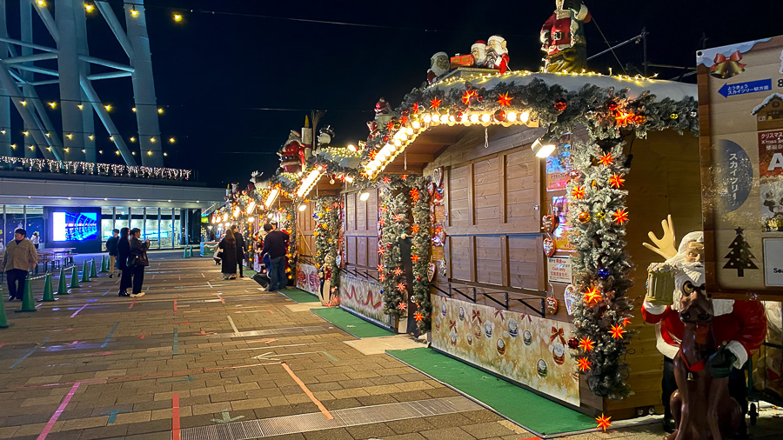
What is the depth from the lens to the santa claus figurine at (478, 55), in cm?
732.0
